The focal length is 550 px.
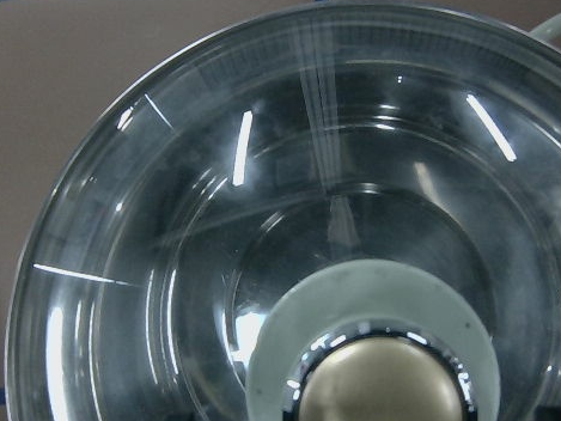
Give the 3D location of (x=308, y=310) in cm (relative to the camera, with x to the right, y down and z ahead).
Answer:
(0.7, 2.7, 14.9)

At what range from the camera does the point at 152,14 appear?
0.334 m

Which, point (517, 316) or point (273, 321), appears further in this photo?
point (517, 316)

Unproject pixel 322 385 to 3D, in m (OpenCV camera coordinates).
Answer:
(0.010, 0.040, 0.125)

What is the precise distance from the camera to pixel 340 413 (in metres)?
0.124

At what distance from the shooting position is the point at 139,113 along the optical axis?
0.658 feet

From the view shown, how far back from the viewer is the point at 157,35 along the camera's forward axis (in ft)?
1.092

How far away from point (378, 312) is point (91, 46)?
268 mm

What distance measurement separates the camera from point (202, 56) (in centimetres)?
19.5

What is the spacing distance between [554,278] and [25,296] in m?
0.204

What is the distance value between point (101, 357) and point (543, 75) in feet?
0.615

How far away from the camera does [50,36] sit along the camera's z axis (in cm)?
34.0

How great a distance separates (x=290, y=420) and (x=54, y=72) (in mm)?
283

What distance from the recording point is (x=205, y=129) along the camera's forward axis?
217mm

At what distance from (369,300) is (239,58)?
0.101m

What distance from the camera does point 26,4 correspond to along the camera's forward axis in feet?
1.124

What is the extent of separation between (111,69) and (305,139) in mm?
154

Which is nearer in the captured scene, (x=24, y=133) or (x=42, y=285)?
(x=42, y=285)

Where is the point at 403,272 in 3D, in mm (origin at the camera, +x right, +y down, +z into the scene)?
(34, 17, 150)

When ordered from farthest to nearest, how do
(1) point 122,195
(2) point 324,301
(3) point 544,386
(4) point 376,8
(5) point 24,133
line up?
(5) point 24,133 > (3) point 544,386 > (1) point 122,195 > (4) point 376,8 > (2) point 324,301

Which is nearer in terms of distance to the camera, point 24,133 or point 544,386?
point 544,386

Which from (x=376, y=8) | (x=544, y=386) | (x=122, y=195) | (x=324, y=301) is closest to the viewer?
(x=324, y=301)

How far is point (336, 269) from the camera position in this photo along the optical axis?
0.152 metres
